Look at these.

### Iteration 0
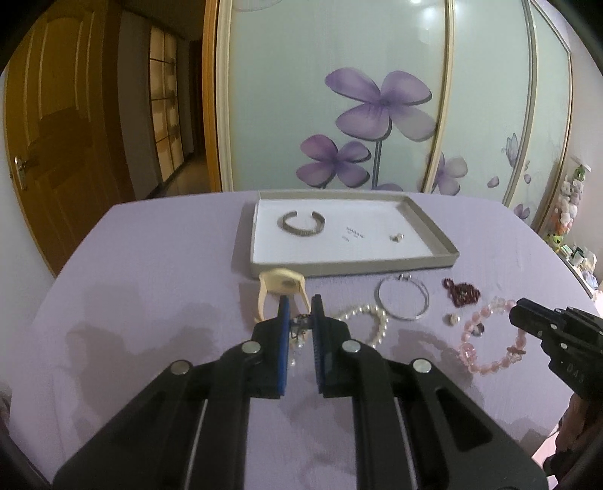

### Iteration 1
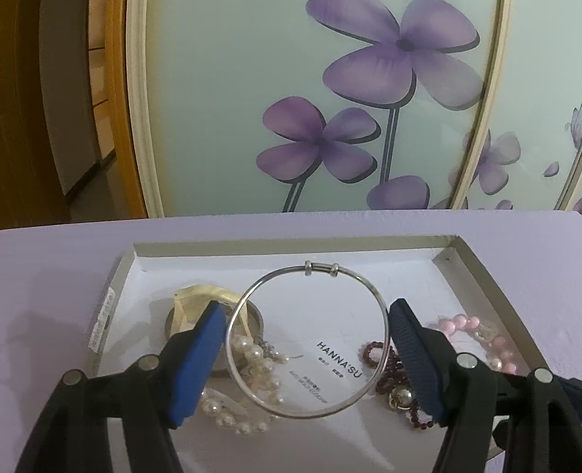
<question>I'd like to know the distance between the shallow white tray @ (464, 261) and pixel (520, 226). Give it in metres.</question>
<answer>0.199 meters</answer>
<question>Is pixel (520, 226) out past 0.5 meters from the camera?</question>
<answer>no</answer>
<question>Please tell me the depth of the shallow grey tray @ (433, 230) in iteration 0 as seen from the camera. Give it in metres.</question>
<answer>0.349 meters</answer>
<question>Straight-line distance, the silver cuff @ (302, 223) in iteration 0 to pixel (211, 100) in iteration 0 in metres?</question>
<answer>0.534 meters</answer>
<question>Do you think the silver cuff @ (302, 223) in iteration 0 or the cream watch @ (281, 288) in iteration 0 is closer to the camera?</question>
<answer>the cream watch</answer>
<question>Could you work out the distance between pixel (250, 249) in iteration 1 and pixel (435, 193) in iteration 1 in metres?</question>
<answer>0.679 meters</answer>
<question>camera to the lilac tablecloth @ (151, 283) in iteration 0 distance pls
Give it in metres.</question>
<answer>0.251 meters</answer>
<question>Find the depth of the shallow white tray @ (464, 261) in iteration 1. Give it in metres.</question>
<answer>0.231 meters</answer>
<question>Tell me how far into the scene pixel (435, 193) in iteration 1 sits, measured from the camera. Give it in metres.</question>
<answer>0.730 meters</answer>
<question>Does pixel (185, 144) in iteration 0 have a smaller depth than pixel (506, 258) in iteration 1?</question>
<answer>no</answer>
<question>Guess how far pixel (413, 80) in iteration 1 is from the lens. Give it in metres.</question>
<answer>0.526 meters</answer>
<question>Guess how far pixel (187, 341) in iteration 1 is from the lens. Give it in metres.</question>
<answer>0.087 meters</answer>
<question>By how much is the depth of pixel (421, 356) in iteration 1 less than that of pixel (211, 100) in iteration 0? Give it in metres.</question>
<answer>0.495 meters</answer>
